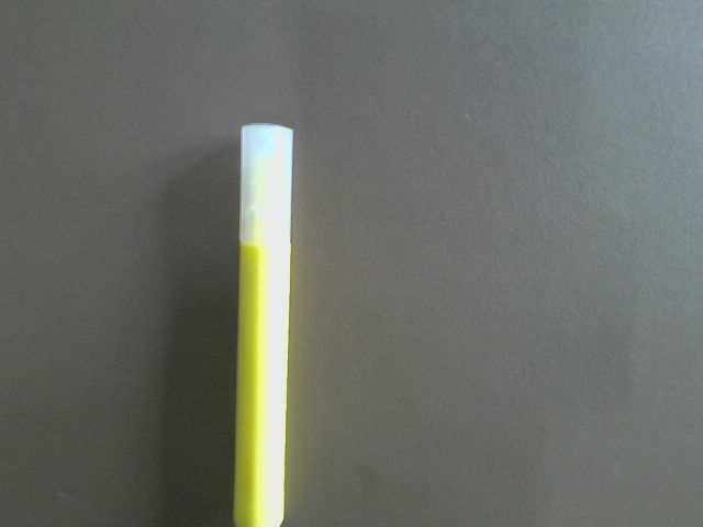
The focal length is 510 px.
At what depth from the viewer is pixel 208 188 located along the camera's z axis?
16.2cm

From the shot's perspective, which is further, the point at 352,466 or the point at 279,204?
the point at 352,466

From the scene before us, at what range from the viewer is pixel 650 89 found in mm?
167

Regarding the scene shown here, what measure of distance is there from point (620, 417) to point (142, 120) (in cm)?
18.9

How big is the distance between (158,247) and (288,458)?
8.2 cm

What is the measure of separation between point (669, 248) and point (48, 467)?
0.221m

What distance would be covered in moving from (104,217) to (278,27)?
8.1 centimetres

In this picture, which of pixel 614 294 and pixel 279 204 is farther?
pixel 614 294

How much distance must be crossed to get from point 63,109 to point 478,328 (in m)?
0.150

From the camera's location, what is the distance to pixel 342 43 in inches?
6.31

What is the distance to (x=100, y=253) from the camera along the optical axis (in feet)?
0.531

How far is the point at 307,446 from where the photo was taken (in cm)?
17.2

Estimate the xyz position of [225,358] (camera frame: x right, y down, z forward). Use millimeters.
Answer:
(-42, 32, 167)

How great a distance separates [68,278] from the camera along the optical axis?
162mm

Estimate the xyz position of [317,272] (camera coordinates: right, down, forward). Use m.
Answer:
(-0.011, 0.004, 0.166)

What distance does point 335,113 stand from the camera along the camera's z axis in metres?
0.162

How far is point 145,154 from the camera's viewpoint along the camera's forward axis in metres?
0.160

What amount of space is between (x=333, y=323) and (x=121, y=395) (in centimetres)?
7.3

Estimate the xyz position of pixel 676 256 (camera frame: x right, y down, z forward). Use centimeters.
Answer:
(11.1, -0.2, 17.3)

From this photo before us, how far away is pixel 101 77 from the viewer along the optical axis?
6.18 inches
